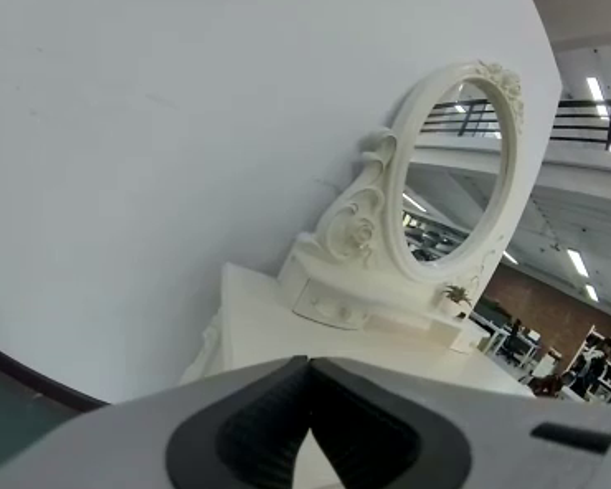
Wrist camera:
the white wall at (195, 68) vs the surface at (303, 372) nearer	surface at (303, 372)
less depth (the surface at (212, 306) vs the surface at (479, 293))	surface at (212, 306)
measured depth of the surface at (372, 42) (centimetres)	47.5
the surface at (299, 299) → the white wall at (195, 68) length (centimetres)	49.8
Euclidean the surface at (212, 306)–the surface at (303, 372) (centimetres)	53.9
